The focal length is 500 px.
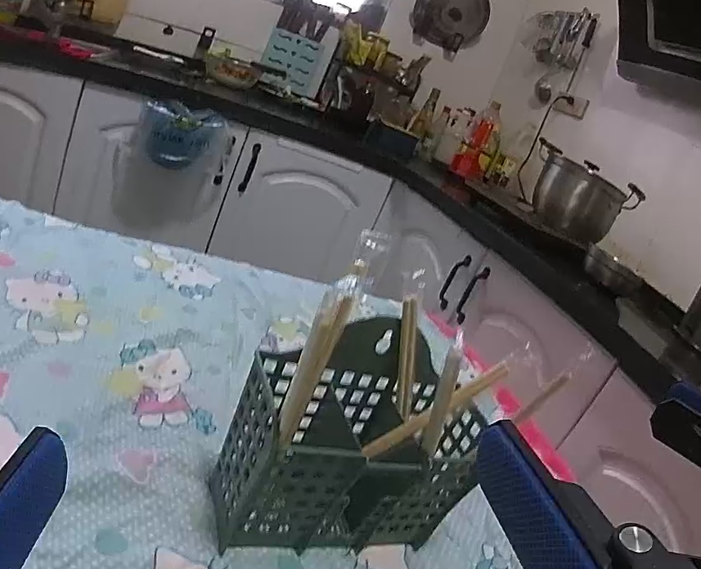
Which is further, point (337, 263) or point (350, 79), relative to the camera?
point (350, 79)

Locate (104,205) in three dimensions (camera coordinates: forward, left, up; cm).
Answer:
(111.1, 59.1, 19.7)

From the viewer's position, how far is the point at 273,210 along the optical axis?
1.262 m

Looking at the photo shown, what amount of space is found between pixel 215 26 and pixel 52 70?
709mm

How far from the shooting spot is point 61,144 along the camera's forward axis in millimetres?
1001

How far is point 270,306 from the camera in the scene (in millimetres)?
635

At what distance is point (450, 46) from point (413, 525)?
179.3cm

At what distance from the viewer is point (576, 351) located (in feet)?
2.423

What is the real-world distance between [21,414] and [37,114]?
0.935 meters

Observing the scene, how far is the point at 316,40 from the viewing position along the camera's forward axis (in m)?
1.602

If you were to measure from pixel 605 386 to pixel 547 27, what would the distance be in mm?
1515

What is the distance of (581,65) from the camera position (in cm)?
150.4

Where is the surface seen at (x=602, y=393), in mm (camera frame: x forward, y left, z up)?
(673, -380, -156)

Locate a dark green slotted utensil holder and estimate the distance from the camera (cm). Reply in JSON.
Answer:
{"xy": [340, 463], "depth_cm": 28.5}

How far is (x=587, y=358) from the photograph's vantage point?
71.6 centimetres

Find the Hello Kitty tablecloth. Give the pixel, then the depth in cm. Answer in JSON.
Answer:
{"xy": [38, 381], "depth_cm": 34.1}

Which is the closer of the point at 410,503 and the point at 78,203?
the point at 410,503

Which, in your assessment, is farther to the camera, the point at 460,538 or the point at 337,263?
the point at 337,263

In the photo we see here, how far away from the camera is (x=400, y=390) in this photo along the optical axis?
35.6cm
